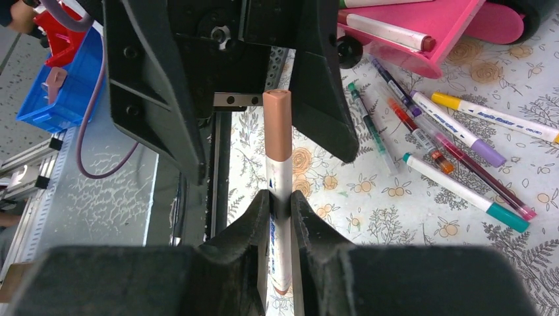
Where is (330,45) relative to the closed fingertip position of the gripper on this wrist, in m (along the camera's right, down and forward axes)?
(0.032, -0.092, 0.032)

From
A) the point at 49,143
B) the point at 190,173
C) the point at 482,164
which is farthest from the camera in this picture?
the point at 49,143

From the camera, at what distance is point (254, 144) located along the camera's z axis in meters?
0.433

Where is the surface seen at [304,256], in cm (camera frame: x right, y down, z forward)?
(0.5, 2.2, 6.7)

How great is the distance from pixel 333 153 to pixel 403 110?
20.4 centimetres

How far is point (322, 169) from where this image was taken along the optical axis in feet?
1.194

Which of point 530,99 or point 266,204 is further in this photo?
point 530,99

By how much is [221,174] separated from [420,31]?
0.319m

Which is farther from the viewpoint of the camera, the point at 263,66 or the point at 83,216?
the point at 83,216

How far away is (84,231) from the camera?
21.53 inches

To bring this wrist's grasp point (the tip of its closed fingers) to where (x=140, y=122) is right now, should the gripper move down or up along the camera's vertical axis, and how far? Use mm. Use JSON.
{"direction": "up", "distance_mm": 39}

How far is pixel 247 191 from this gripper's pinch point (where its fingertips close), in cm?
26.1

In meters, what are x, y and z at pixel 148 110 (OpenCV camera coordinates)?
(-0.070, -0.027, 0.148)

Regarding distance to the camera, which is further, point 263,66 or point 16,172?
point 16,172

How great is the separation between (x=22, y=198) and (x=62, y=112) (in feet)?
0.842

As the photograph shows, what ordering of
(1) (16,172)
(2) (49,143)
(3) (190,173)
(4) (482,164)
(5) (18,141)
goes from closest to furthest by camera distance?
(3) (190,173)
(4) (482,164)
(2) (49,143)
(1) (16,172)
(5) (18,141)

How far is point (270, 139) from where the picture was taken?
0.416ft

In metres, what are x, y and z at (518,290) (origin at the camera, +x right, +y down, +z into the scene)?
(0.026, 0.014, 0.031)

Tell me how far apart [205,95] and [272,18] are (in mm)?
65

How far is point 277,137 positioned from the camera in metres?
0.125

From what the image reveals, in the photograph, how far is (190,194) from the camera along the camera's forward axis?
45.4 cm

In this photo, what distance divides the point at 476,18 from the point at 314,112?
25.7cm

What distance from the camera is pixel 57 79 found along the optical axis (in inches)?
25.50

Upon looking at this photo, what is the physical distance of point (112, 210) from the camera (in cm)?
53.0

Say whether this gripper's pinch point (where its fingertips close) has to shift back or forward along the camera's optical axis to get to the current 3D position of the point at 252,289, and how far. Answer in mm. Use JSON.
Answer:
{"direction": "back", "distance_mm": 83}

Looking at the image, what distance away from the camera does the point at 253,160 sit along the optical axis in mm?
422

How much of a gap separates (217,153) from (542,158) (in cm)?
40.1
